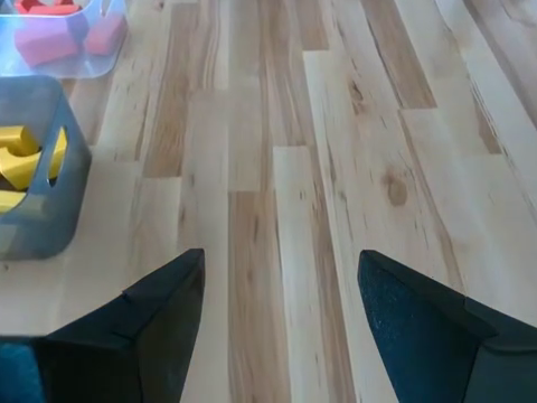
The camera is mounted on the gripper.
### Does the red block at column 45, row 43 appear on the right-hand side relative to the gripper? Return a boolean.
False

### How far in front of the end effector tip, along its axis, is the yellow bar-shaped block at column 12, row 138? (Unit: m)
0.240 metres.

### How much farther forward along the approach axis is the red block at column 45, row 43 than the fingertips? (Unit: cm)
32.0 centimetres.

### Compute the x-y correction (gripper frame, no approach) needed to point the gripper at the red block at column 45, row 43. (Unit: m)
0.235 metres left / 0.087 metres up.

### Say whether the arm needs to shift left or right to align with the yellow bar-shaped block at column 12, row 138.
Left.

